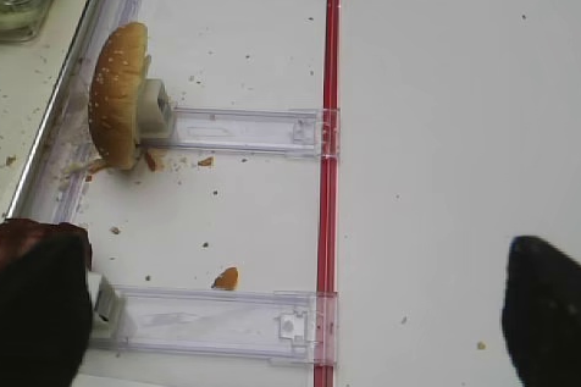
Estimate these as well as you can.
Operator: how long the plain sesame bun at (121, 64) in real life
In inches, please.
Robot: 3.3 inches
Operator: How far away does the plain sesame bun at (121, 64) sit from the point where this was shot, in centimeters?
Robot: 34.3 centimeters
